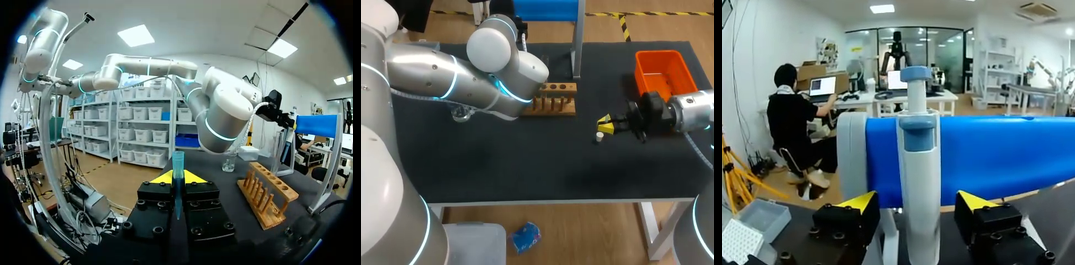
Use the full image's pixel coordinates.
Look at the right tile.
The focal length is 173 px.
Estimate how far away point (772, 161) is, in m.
1.684
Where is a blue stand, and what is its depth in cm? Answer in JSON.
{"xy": [1014, 156], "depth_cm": 12.2}
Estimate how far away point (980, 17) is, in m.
3.638
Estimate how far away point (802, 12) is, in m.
2.331
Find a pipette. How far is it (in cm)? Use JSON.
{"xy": [919, 169], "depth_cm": 8.9}
